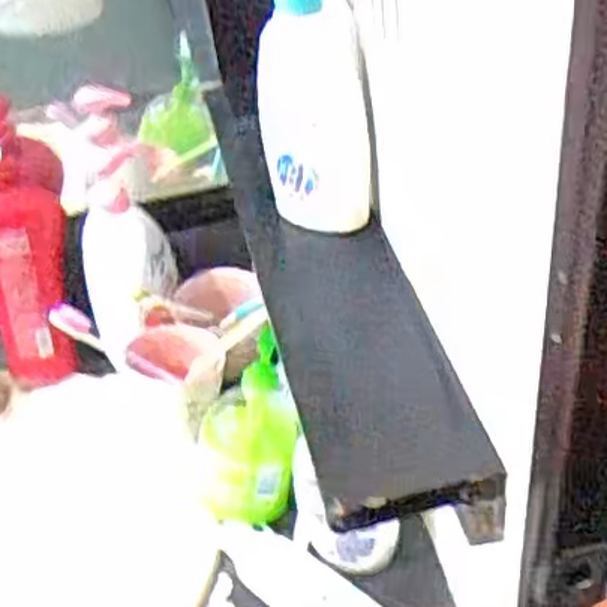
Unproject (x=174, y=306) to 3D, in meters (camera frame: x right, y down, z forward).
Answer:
(-0.125, 0.004, 0.879)

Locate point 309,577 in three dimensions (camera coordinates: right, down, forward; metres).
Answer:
(0.005, 0.226, 0.720)

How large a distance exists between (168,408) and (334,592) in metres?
0.249

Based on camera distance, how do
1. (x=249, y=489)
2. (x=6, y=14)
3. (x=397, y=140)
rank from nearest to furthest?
(x=397, y=140) → (x=249, y=489) → (x=6, y=14)

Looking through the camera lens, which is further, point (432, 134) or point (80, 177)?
point (80, 177)

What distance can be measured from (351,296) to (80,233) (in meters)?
0.403

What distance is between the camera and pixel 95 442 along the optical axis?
0.877 metres

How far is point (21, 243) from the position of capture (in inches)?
32.88

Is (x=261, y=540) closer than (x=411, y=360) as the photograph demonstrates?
No

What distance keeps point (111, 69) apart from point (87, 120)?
0.692 m

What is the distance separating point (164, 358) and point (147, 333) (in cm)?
2.9

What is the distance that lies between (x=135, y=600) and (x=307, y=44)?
2.049ft

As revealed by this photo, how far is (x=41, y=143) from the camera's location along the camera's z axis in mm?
947

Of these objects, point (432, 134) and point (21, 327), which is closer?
point (432, 134)

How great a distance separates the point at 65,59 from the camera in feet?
5.108

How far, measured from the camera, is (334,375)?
55.3cm

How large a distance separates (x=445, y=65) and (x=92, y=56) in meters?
1.145

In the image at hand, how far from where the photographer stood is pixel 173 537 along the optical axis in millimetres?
928

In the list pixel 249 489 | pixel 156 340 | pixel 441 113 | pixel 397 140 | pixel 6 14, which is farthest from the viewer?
pixel 6 14

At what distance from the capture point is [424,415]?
514 mm

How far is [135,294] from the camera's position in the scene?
86.2cm

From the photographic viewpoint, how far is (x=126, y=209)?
0.876m

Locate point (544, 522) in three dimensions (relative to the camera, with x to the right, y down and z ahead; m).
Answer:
(0.131, 0.119, 0.469)
